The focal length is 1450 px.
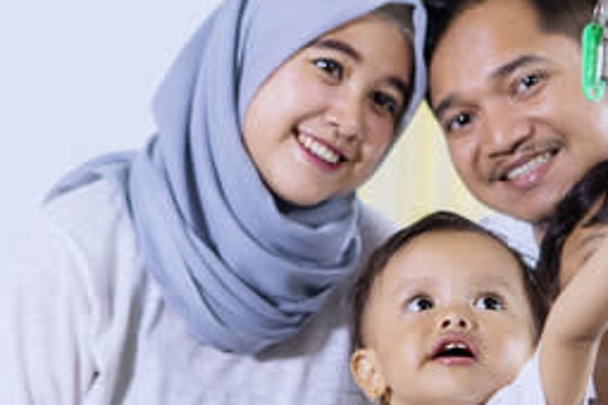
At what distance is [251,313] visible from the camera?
4.64 ft

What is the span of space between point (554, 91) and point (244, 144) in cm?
36

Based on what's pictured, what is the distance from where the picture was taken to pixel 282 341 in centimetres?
149

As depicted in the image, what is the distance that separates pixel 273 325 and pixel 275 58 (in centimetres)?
27

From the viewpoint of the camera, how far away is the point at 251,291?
55.9 inches

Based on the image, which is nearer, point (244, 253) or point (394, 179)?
point (244, 253)

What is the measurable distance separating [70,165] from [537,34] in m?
1.42

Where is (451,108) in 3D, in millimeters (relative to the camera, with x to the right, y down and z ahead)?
(166, -106, 1626)

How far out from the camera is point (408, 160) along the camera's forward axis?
9.43 feet

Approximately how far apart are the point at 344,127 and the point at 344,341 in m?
0.23

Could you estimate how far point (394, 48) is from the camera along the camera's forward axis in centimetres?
150

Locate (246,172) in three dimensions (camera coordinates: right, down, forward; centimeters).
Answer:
(-6, -3, 147)

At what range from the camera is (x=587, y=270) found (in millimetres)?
1088

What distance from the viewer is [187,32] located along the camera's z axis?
2.88m

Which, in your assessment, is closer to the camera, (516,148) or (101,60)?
(516,148)

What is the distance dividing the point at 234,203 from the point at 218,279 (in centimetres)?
10

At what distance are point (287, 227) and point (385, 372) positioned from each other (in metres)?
0.19

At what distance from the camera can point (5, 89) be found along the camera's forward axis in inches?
113

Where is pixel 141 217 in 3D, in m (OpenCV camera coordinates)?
(-0.16, 0.02, 1.49)

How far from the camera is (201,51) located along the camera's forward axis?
1614 mm
